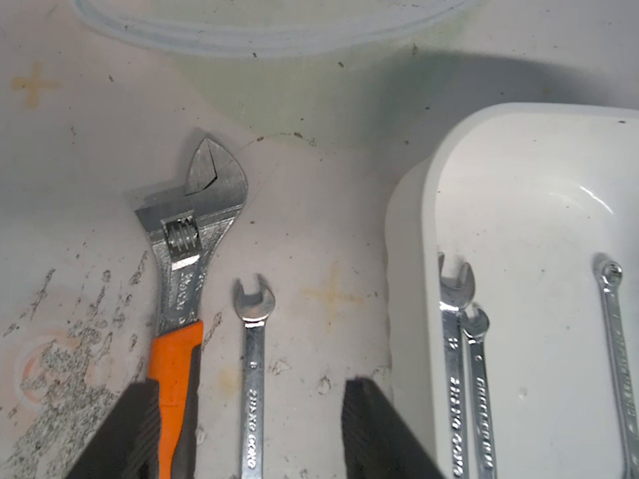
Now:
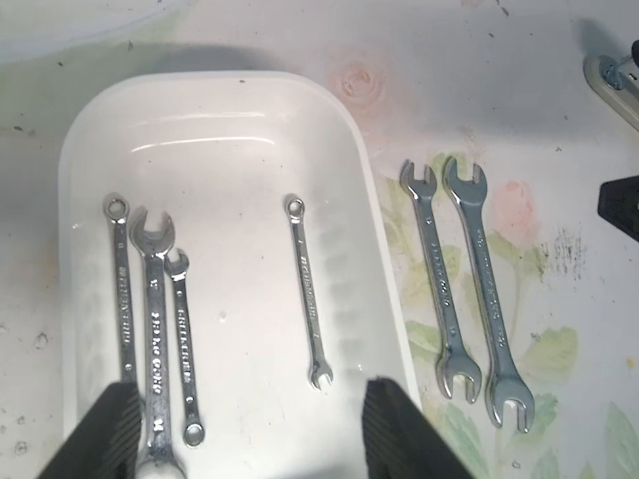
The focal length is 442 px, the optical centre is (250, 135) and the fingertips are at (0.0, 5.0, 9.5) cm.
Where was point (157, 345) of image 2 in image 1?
[457, 417]
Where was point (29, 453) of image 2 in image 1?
out of view
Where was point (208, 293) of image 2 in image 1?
[507, 362]
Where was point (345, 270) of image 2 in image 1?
out of view
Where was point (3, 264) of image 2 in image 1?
[285, 291]
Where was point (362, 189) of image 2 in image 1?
out of view
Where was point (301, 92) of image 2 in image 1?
out of view
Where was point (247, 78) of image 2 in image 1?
[628, 118]
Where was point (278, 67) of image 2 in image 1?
[592, 94]
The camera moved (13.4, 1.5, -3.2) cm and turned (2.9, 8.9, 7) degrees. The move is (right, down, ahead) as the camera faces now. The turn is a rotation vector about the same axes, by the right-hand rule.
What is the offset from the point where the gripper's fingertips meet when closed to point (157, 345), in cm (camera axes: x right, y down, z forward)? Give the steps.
In image 1: (457, 417)
Lens distortion: small
Corrected for the turn = (457, 417) rotated by (-2.9, -8.9, -7) degrees = (416, 407)
Parallax in x = 416 - 157 = 259 px
Pixels from centre = 416 - 250 = 166 px
Depth = (focal length * move right - pixels from centre * move ahead) / parallax = (442 * 13.4 - 166 * (-3.2)) / 259 = (5922.8 - (-531.2)) / 259 = 6454 / 259 = 24.9 cm
Right of the camera ~ -5.1 cm
Down from the camera ~ 11.0 cm
Offset = (right, down, depth) - fingertips = (-5.1, 11.0, 24.9) - (0.0, 5.0, 9.5) = (-5.1, 6.0, 15.4) cm
Between the fingers? no
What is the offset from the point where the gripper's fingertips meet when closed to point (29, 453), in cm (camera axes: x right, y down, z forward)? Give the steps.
In image 1: out of view, so can't triangulate
Estimated depth ~ 23.0 cm
Right of the camera ~ -11.5 cm
Down from the camera ~ 15.5 cm
Offset = (right, down, depth) - fingertips = (-11.5, 15.5, 23.0) - (0.0, 5.0, 9.5) = (-11.5, 10.5, 13.5) cm
Between the fingers? no
